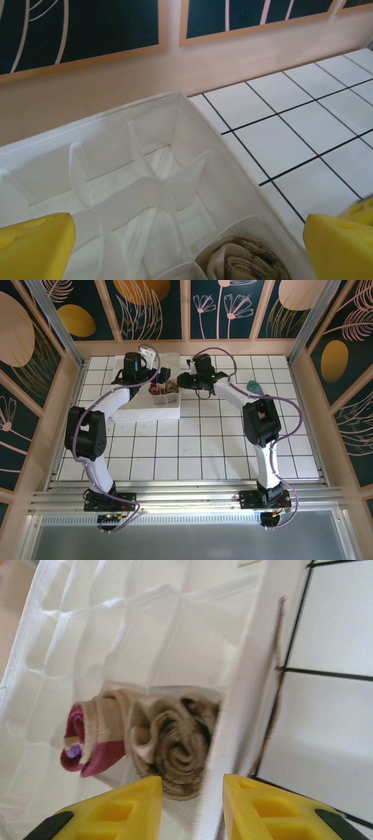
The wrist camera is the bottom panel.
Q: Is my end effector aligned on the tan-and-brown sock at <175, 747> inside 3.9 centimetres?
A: Yes
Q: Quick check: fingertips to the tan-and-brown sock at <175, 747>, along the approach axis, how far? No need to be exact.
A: 0.05 metres
